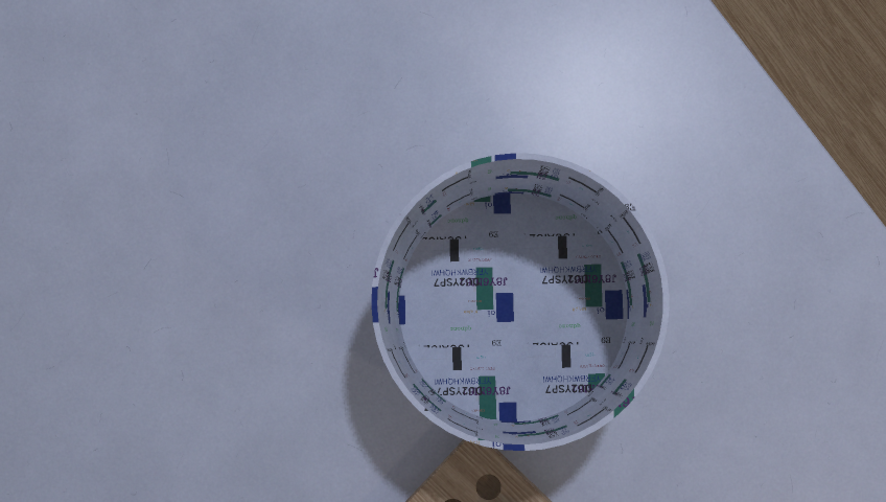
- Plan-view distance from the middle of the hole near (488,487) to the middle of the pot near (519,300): 14 cm
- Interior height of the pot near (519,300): 16 cm
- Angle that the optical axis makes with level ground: 85°
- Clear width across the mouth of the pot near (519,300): 18 cm
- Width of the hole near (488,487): 2 cm
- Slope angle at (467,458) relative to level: 0°
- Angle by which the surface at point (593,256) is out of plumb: 90°
